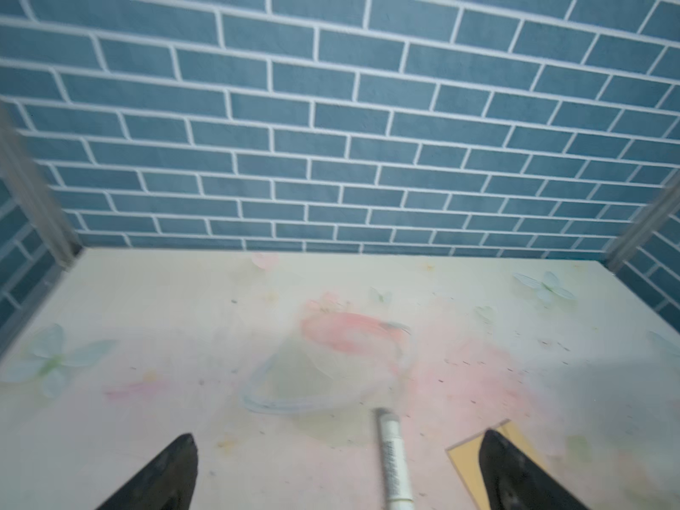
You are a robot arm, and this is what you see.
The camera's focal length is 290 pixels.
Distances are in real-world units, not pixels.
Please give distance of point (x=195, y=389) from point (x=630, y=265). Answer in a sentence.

The distance is about 96.2 centimeters.

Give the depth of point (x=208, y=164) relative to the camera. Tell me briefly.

48.9 centimeters from the camera.

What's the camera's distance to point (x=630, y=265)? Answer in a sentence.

Its depth is about 70.0 centimeters.

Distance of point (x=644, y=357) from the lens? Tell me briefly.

50.0 centimeters, roughly.

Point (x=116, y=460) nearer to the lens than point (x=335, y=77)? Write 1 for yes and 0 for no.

1

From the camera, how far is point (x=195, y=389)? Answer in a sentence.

The depth is 35.2 centimeters.

